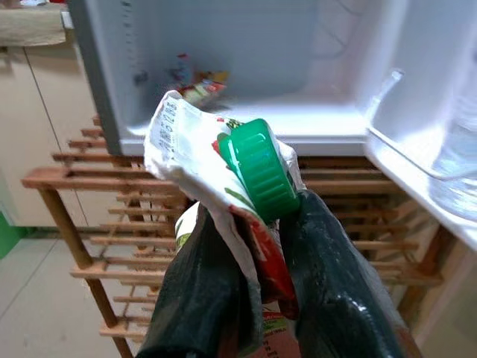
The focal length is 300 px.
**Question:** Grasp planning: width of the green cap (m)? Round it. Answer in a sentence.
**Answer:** The green cap is roughly 0.01 m across.

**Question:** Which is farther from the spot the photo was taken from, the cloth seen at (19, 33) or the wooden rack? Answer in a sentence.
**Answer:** Of the cloth seen at (19, 33) and the wooden rack, the one sitting further away is the cloth.

